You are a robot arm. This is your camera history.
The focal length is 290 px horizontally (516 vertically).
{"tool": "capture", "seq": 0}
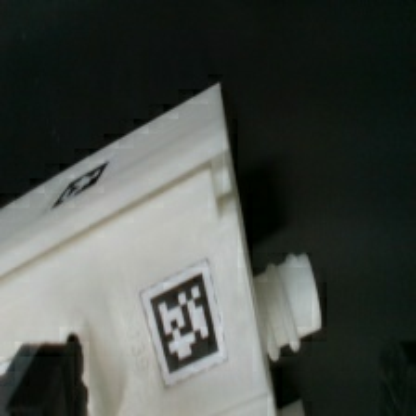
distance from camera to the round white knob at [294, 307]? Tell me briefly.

12.7 cm.

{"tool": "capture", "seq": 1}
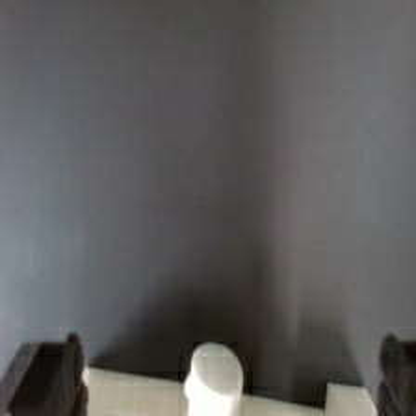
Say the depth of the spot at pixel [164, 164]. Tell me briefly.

The depth is 13.2 cm.

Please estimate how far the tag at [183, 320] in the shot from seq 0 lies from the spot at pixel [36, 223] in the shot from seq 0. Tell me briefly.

approx 6.0 cm

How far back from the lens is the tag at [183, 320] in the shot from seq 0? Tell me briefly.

Maybe 10.6 cm.

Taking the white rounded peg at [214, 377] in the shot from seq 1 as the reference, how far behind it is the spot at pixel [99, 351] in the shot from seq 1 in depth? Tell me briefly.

Roughly 3.2 cm farther from the camera.

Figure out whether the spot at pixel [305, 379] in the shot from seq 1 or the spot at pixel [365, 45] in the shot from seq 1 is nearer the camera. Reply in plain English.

The spot at pixel [365, 45] in the shot from seq 1, it seems.

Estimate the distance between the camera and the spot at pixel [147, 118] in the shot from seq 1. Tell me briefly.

12.9 cm or so.

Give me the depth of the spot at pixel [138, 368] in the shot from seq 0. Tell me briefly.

Somewhere near 11.0 cm.

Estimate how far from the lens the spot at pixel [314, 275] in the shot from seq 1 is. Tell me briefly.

Depth: 14.2 cm.

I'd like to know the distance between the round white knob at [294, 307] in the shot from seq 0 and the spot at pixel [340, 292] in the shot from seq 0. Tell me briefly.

It's about 5.8 cm.

